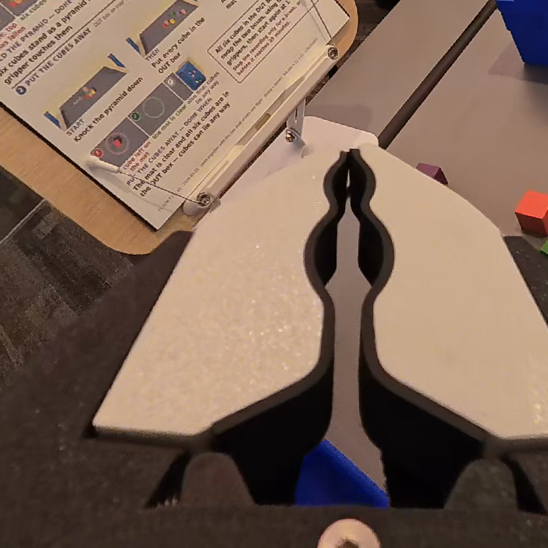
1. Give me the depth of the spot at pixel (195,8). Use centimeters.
That's 44.9 cm.
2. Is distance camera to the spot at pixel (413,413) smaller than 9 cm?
Yep.
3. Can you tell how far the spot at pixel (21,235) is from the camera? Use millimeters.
Approximately 2709 mm.
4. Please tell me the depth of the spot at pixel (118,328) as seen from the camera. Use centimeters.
Maybe 8.3 cm.
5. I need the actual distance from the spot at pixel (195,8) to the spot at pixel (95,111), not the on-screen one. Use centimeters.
Roughly 12.5 cm.
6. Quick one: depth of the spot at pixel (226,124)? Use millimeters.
About 471 mm.
